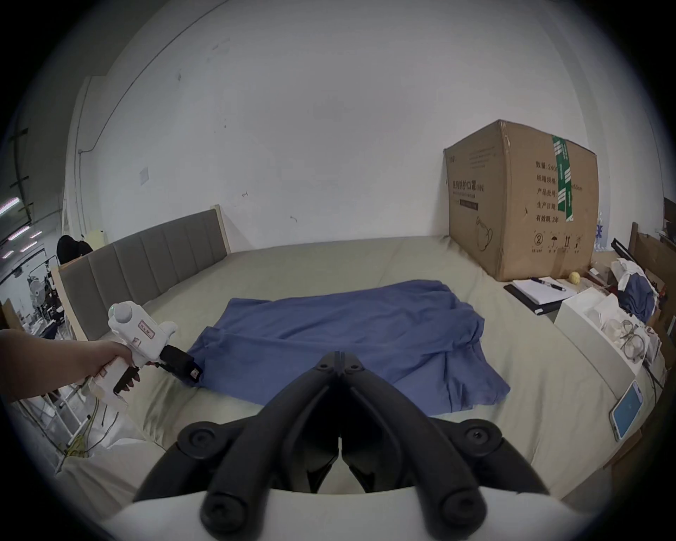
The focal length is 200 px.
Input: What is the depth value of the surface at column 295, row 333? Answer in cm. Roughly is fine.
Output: About 43 cm.
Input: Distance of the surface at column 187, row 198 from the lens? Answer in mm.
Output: Roughly 1300 mm from the viewpoint.
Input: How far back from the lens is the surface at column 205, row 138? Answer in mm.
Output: Estimated at 1080 mm.
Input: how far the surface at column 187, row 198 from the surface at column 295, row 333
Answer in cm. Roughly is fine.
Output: Around 163 cm.
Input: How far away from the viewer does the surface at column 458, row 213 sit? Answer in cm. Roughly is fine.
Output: The surface at column 458, row 213 sits about 85 cm away.
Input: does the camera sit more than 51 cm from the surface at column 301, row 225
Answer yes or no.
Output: Yes
